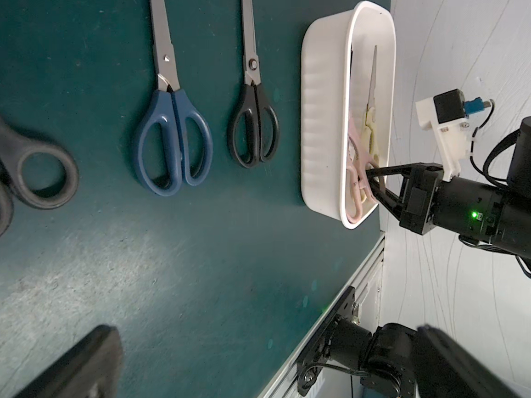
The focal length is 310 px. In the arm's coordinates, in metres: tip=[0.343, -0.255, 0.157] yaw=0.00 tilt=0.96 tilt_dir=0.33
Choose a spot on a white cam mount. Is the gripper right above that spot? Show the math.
White cam mount: pixel (445, 132)
Going straight down, the gripper lands at: (66, 232)
Error right in the image ~ 0.324 m
Error up in the image ~ 0.037 m
Image right, in the arm's axes = (cos(yaw), sin(yaw)) = (cos(0.00), sin(0.00)) = (1.000, 0.000)
Image up, in the arm's axes = (-sin(yaw), cos(yaw)) = (0.000, 1.000)
Move = error right * image right + error up * image up = 0.324 * (1.000, 0.000) + 0.037 * (0.000, 1.000) = (0.324, 0.037) m
New position = tip + move = (0.343, -0.255) + (0.324, 0.037) = (0.667, -0.218) m
Distance to move = sqrt(0.324**2 + 0.037**2) = 0.326 m
Lined up (within 0.02 m)? 0.326 >= 0.02, so no
